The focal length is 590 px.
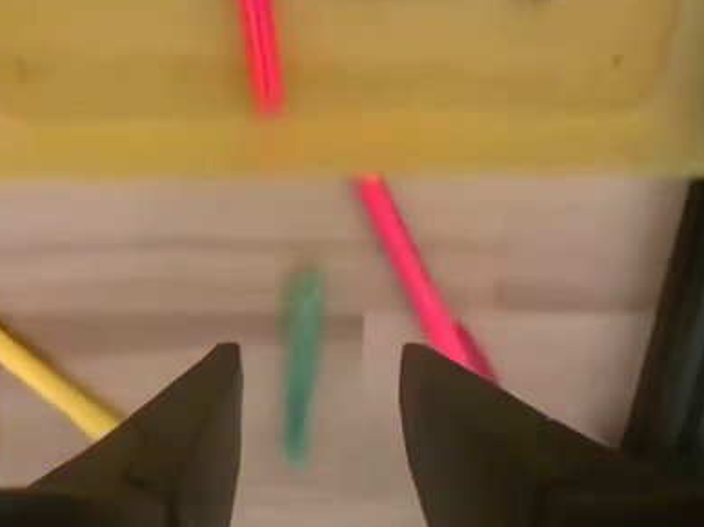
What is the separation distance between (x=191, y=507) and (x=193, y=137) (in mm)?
161

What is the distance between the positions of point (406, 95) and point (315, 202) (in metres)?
0.048

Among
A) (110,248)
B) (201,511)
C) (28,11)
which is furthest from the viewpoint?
(110,248)

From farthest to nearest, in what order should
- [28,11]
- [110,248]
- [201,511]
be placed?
[110,248], [28,11], [201,511]

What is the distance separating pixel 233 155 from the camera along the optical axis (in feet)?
0.667

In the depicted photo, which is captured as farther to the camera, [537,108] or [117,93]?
[537,108]

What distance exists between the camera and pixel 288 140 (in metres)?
0.205

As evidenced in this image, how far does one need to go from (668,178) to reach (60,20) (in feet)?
0.724

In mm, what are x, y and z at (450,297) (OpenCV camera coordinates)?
(37, 13, 235)

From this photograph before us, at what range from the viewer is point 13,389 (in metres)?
0.218

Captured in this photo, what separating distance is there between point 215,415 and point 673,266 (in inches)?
8.74

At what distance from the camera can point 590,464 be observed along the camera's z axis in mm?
67

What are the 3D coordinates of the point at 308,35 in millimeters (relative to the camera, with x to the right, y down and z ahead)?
(-15, -75, 195)

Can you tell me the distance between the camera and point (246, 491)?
0.822ft

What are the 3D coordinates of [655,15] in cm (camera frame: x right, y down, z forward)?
(10.0, -8.3, 21.2)

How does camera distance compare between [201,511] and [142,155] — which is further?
[142,155]

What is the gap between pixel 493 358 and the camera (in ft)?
0.810

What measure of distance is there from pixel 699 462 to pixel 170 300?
0.217 m

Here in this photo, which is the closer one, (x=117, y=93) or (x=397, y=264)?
(x=117, y=93)

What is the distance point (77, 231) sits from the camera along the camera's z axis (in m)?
0.203

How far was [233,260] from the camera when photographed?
0.216 m

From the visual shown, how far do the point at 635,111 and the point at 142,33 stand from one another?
17.2 centimetres

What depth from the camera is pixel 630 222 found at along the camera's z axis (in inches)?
9.31
